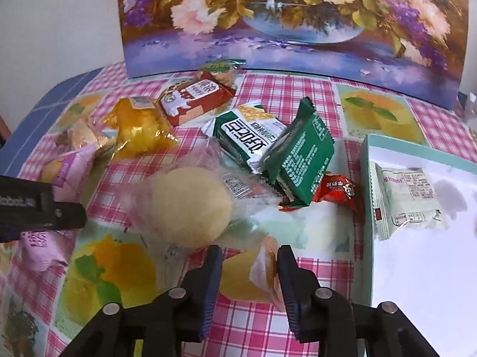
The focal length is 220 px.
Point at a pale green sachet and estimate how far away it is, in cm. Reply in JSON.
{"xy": [407, 198], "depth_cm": 14.1}
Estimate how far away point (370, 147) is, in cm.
17.8
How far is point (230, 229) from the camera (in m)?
0.167
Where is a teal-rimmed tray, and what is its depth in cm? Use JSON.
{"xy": [365, 170], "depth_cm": 15.9}
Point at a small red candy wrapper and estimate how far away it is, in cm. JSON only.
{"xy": [338, 188], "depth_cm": 16.0}
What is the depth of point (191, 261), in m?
0.154
